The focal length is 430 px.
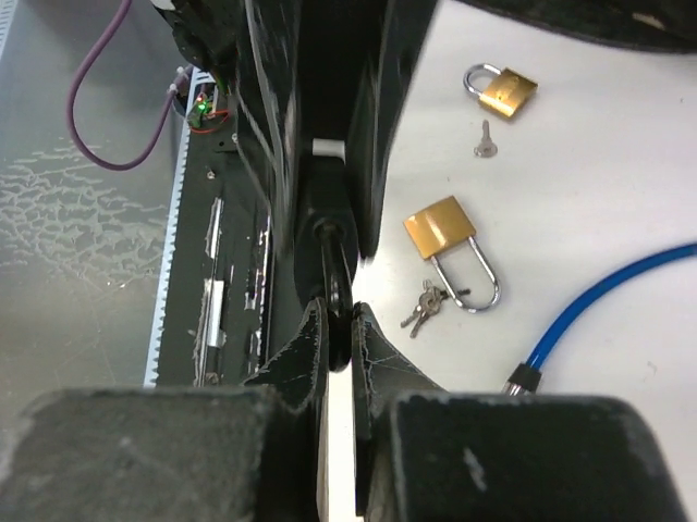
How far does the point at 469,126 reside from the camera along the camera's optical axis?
451mm

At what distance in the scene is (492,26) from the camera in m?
0.481

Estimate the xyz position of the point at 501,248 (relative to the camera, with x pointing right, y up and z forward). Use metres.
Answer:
(0.147, 0.013, 0.408)

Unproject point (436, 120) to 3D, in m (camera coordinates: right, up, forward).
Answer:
(0.096, 0.155, 0.462)

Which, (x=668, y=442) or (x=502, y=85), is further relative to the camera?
(x=502, y=85)

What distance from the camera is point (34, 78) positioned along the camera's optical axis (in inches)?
24.25

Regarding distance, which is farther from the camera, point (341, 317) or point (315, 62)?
point (315, 62)

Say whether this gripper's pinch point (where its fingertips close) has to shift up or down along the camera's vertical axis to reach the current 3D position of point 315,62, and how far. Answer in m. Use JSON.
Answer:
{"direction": "up", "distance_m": 0.094}

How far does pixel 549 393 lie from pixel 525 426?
1.250 ft

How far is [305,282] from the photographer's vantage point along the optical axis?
0.171 meters

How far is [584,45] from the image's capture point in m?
0.450

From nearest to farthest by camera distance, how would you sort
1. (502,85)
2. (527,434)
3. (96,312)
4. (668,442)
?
(527,434) → (668,442) → (502,85) → (96,312)

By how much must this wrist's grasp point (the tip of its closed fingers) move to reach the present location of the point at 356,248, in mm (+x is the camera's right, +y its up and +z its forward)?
(5, 22, 17)

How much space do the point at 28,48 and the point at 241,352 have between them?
0.597 meters

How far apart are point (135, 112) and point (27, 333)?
30.2 centimetres

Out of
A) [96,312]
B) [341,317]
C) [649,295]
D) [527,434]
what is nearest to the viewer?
[527,434]

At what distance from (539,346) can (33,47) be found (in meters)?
0.801

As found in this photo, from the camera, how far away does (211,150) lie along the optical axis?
0.507m

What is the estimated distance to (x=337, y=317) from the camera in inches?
5.04

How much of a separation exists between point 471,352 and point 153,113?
1.588 feet

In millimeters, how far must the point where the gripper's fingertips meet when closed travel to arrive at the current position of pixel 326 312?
19

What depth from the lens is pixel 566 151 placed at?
42.1 centimetres

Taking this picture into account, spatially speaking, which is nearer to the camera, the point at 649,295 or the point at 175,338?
the point at 649,295

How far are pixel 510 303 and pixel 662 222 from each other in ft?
0.513

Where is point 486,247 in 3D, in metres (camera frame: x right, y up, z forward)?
(0.134, 0.015, 0.412)

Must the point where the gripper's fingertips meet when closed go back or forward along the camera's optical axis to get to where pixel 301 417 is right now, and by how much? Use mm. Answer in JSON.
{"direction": "back", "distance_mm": 106}

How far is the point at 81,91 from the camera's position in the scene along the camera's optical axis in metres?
0.586
